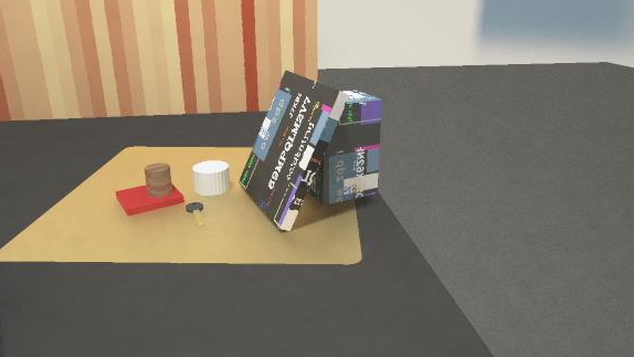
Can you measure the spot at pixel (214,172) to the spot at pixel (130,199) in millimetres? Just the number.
99
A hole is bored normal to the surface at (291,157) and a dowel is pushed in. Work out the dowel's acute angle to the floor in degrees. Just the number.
26
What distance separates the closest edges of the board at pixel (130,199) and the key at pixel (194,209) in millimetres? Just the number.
13
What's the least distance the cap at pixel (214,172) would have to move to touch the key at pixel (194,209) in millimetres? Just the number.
27
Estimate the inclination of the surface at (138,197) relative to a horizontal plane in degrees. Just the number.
0
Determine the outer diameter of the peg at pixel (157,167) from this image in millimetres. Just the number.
29
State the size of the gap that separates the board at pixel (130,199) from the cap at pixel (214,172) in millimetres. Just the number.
21
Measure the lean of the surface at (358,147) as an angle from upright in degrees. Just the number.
0
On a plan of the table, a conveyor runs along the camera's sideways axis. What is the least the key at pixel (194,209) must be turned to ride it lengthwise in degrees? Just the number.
68
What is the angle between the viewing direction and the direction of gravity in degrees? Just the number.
67
